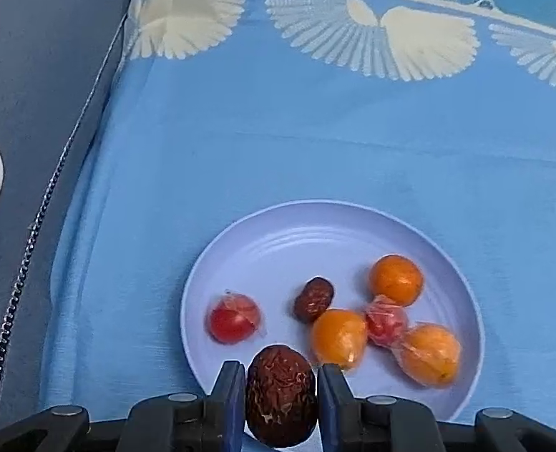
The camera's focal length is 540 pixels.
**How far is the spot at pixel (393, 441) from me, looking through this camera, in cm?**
8.6 cm

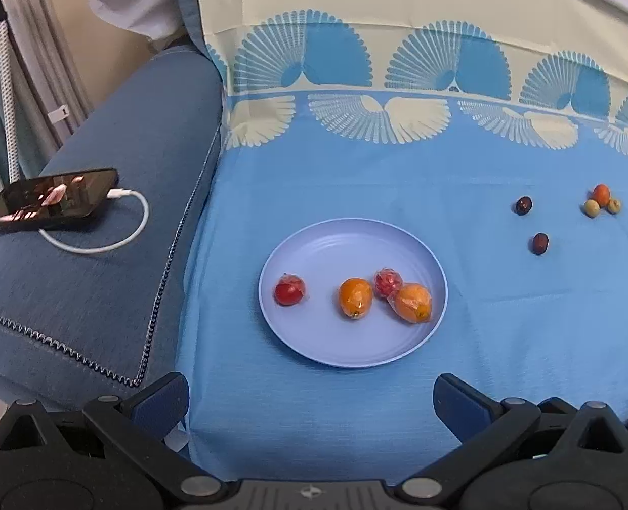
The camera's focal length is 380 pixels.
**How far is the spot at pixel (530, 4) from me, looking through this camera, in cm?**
54.9 cm

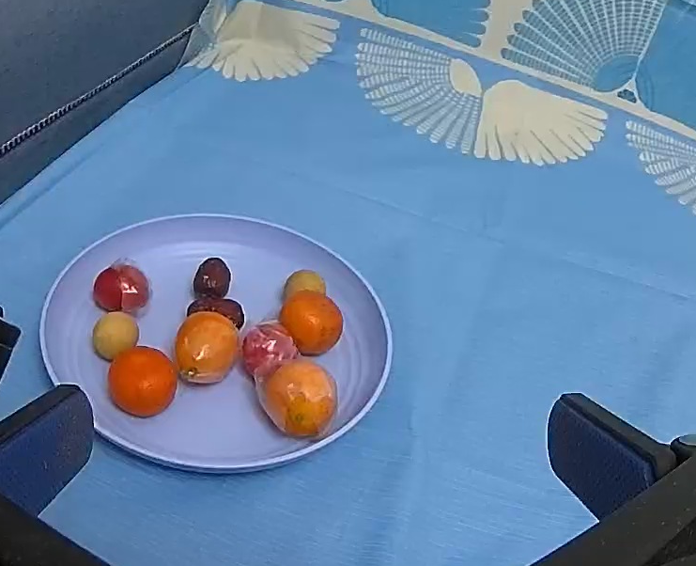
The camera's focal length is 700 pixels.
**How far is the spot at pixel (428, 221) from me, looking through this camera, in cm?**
54.1 cm

